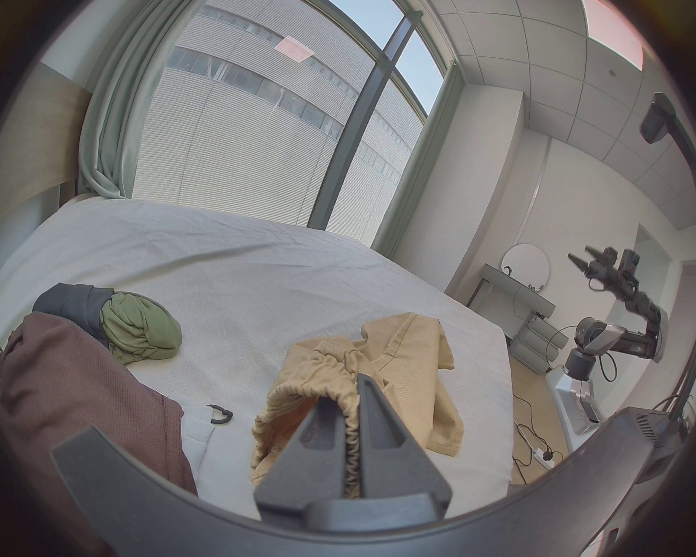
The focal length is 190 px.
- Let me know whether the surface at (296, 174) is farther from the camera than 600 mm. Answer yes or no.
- Yes
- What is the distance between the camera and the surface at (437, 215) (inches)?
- 75.8 in
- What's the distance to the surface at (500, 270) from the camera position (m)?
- 2.039 m
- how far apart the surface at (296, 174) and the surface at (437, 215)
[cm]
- 154.8 cm
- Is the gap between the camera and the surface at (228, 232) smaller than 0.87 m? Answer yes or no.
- Yes
